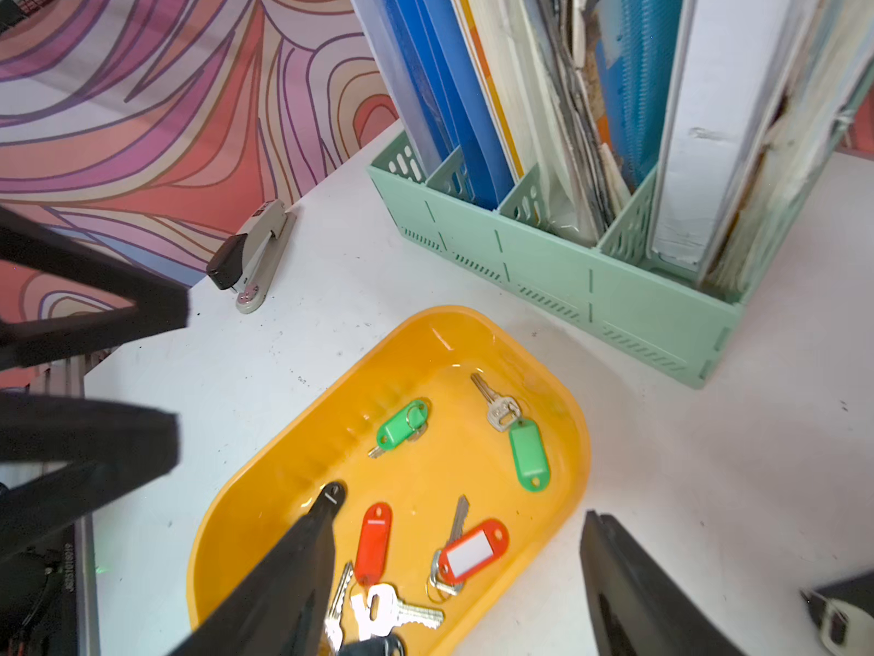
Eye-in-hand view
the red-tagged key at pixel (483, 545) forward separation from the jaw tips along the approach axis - 9.5 centimetres.
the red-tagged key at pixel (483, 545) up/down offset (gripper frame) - 14.1 centimetres down.
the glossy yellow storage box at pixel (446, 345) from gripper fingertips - 22.7 centimetres.
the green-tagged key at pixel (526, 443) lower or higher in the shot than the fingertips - Higher.
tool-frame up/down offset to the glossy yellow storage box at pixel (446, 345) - 6.7 centimetres down.
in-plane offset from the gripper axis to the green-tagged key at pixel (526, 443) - 4.4 centimetres to the right, then 10.2 centimetres down.
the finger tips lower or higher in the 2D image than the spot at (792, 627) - Higher.
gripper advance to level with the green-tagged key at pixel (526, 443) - 14.3 centimetres.
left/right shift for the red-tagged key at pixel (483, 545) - 1.2 centimetres to the right.
